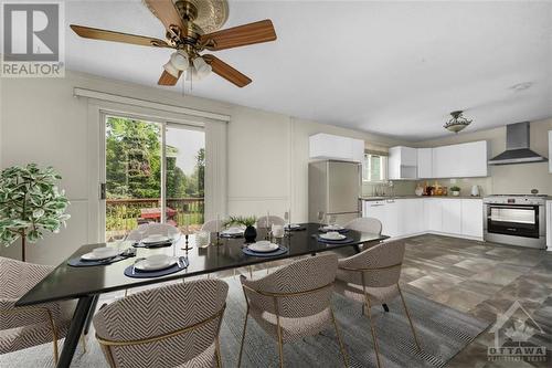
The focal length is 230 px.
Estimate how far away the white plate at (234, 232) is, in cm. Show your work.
Endpoints: (221, 233), (244, 230)
True size ≈ 21.5 cm
Size in pixels = √((244 − 221)² + (233 − 230)²) = 23 px
Distance = focal length × true size ÷ size in pixels = 230 × 21.5 ÷ 23 = 215.0 cm
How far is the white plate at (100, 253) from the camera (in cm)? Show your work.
Endpoints: (80, 256), (119, 251)
True size ≈ 23.2 cm
Size in pixels = √((119 − 80)² + (256 − 251)²) = 39 px
Distance = focal length × true size ÷ size in pixels = 230 × 23.2 ÷ 39 = 136.8 cm
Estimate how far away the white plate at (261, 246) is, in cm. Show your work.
Endpoints: (247, 246), (279, 246)
True size ≈ 21.5 cm
Size in pixels = 279 − 247 = 32 px
Distance = focal length × true size ÷ size in pixels = 230 × 21.5 ÷ 32 = 154.5 cm
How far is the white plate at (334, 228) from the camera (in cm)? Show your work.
Endpoints: (321, 228), (344, 227)
True size ≈ 22.4 cm
Size in pixels = √((344 − 321)² + (228 − 227)²) = 23 px
Distance = focal length × true size ÷ size in pixels = 230 × 22.4 ÷ 23 = 224.0 cm
